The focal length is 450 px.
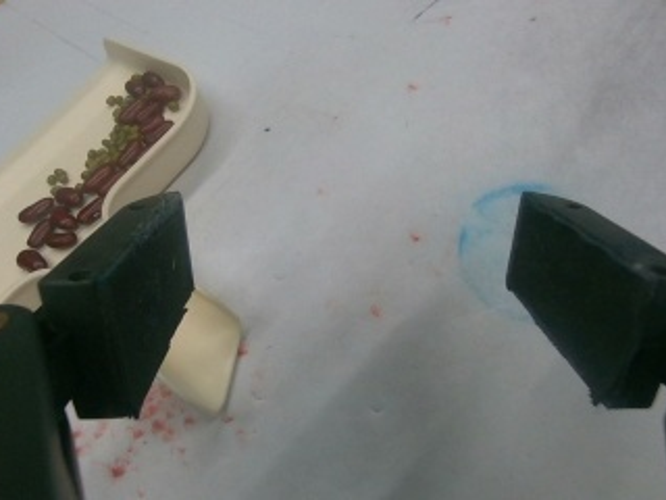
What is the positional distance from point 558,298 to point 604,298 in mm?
12

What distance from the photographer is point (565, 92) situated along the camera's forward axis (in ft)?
0.556

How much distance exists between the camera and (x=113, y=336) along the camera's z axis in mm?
75

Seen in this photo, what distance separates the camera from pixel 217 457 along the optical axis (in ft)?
0.437

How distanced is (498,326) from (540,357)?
0.54 inches

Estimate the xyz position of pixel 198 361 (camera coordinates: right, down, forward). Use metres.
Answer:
(-0.045, 0.037, 0.149)

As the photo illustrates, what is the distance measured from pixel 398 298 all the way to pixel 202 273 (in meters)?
0.073

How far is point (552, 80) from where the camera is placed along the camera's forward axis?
0.174m

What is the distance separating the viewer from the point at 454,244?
5.89 inches

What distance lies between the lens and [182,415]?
14.2 centimetres

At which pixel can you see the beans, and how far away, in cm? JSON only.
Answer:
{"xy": [105, 165], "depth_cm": 20.1}

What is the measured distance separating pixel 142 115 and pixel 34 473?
0.192 m

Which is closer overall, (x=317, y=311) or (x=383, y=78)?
(x=317, y=311)

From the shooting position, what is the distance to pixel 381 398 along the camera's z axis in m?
0.131

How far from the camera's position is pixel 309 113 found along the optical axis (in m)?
0.194

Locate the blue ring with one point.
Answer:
(494, 240)

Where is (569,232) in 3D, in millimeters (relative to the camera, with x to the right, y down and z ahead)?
(45, -3, 87)

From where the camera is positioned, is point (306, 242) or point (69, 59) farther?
point (69, 59)

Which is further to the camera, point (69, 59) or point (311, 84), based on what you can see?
point (69, 59)
